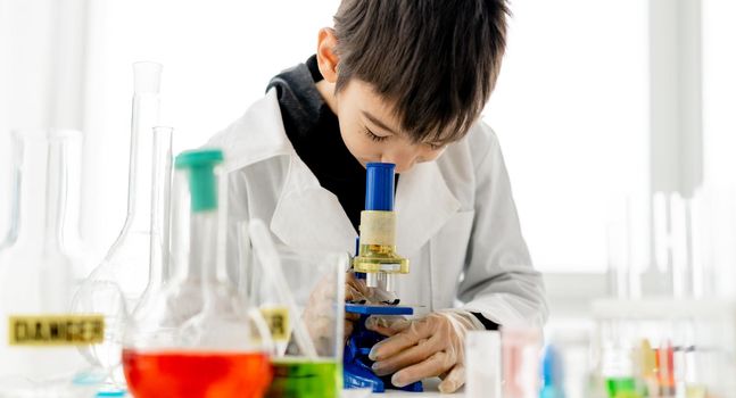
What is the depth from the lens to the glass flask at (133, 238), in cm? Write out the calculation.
Opposite edges: (161, 68), (87, 360)
Actual size across the line of sight: about 34.9 cm
Size in the image = sqrt((161 - 87)^2 + (360 - 68)^2) = 301 px
Focal length: about 900 px
Distance from the camera = focal length * actual size / size in the image = 900 * 34.9 / 301 = 104.4 cm
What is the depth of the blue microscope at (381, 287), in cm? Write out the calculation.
Opposite edges: (384, 162), (383, 391)
Actual size across the line of sight: about 28.4 cm
Size in the image = sqrt((384 - 383)^2 + (391 - 162)^2) = 229 px
Distance from the camera = focal length * actual size / size in the image = 900 * 28.4 / 229 = 111.6 cm
